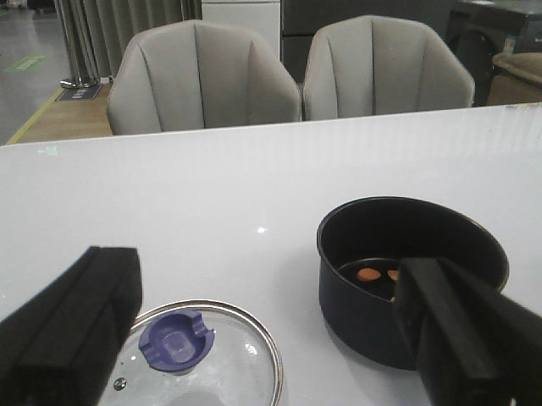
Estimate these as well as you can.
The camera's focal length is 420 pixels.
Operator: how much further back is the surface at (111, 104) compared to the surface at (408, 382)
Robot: Around 0.599 metres, I think.
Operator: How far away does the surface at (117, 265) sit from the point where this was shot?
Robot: Depth: 0.099 metres.
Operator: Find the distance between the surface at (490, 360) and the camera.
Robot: The surface at (490, 360) sits about 0.076 metres away.
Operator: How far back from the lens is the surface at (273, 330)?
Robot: It's about 0.419 metres away.
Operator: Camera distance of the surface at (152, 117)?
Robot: About 1.054 metres.
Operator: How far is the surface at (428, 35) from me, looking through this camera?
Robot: It's roughly 1.159 metres from the lens.
